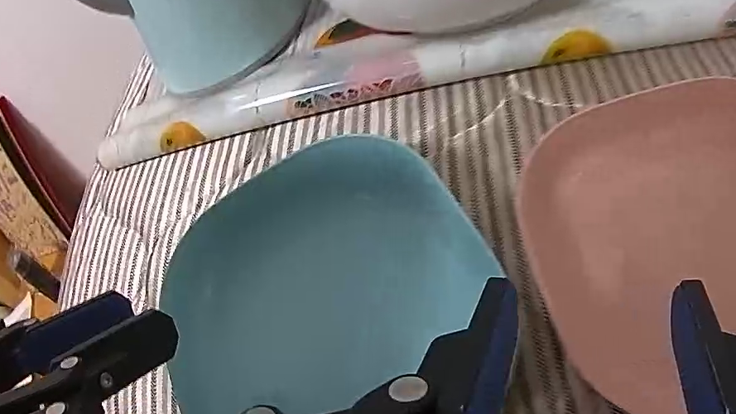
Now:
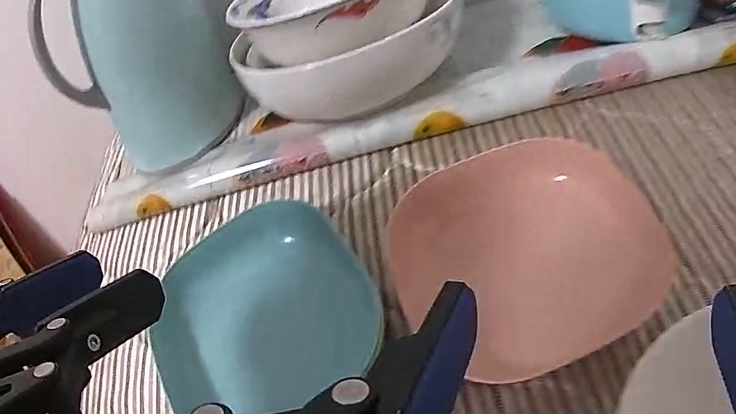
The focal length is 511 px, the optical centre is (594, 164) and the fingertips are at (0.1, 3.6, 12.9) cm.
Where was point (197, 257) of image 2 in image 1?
[235, 205]
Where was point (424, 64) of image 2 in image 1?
out of view
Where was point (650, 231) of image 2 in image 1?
out of view
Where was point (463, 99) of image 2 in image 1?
[607, 18]
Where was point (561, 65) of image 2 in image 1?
out of view
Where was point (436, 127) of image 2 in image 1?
[571, 52]
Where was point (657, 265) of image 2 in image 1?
out of view
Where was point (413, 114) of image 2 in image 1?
[543, 31]
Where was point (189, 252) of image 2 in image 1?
[224, 199]
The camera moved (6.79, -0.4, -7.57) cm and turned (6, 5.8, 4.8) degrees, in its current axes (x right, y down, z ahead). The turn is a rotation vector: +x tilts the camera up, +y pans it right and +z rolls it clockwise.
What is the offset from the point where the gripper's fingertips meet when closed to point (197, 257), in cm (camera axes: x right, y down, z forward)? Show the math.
In image 1: (235, 205)
Lens distortion: too large to triangulate
Depth ≈ 23.9 cm
Right of the camera ≈ -24.3 cm
Down from the camera ≈ 5.7 cm
From the fingertips = (right, down, depth) − fingertips = (-24.3, 5.7, 23.9) − (0.1, 3.6, 12.9) = (-24.4, 2.1, 11.0) cm
Would closing now pinch that exact spot? no
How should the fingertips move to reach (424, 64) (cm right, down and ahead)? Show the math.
In image 1: out of view, so can't triangulate
Depth ≈ 33.7 cm
Right of the camera ≈ -11.8 cm
Down from the camera ≈ -6.9 cm
From the fingertips = (right, down, depth) − fingertips = (-11.8, -6.9, 33.7) − (0.1, 3.6, 12.9) = (-11.9, -10.5, 20.8) cm
Would closing now pinch that exact spot? no
